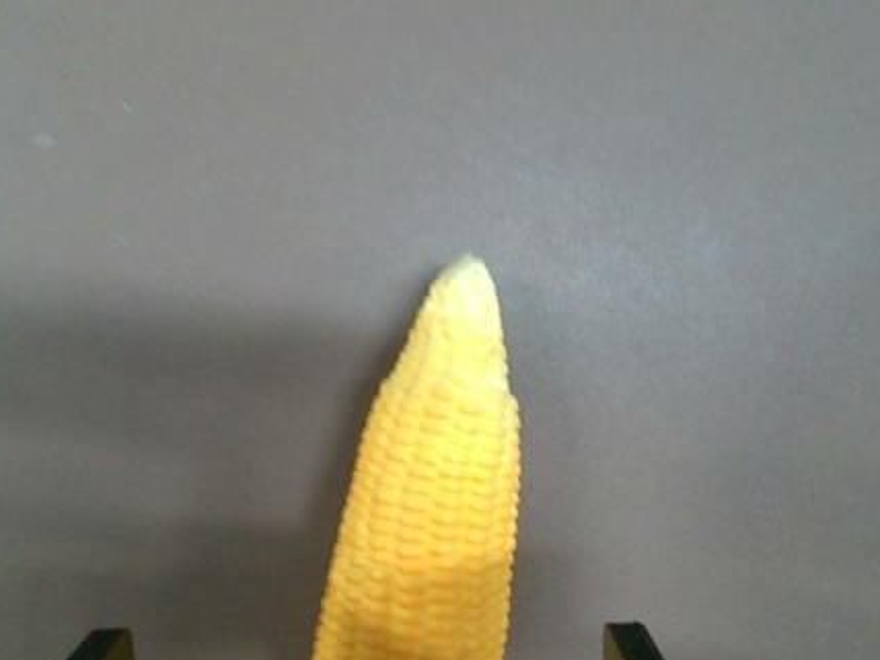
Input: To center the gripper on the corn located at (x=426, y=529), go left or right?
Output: Right.
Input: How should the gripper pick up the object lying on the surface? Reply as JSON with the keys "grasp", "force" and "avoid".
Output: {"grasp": "close the fingers across its thicker body, one on each long side", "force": "gentle but firm", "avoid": "gripping the narrow tapered tip"}
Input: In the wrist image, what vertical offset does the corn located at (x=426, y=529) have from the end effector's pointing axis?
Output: 18 millimetres up.
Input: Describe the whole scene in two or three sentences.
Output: A single ear of corn lies on a plain grey surface, with its pale, narrow tip pointing toward the top of the photo and its lower end cut off by the bottom edge. Soft shadows fall on the surface to its left. Two dark gripper fingertips show at the bottom of the view, one on each side.
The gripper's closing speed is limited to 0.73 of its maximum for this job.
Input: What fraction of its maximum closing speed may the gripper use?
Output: 0.73 of maximum
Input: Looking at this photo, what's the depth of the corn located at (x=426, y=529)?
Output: 176 millimetres.
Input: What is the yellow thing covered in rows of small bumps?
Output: An ear of corn
